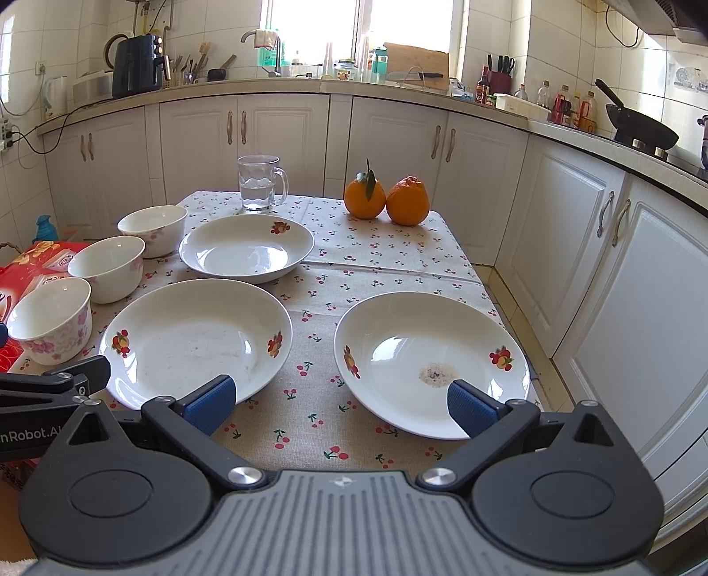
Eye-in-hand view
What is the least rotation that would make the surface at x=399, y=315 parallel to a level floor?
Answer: About 38 degrees
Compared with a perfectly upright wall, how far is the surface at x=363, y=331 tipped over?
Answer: About 50 degrees
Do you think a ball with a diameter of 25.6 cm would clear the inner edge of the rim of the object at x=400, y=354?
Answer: No
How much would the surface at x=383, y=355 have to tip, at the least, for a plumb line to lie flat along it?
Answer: About 87 degrees
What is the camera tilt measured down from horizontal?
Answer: About 32 degrees
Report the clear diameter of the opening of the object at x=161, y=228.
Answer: About 10.2 cm
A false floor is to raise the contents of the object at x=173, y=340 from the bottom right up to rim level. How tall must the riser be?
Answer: About 2.6 cm
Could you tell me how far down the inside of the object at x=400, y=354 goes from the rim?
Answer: About 2.5 cm
